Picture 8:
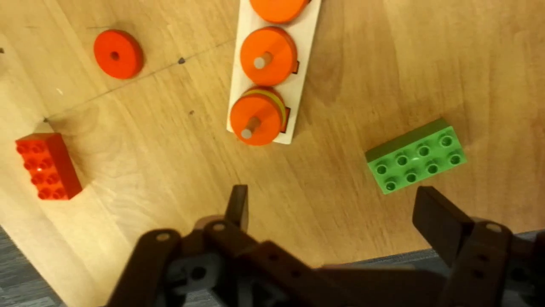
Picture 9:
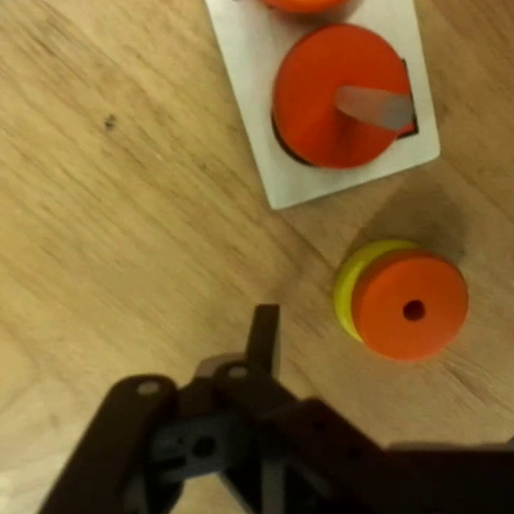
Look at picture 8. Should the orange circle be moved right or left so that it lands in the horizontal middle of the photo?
Right
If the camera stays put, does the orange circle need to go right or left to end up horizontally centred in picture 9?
Left
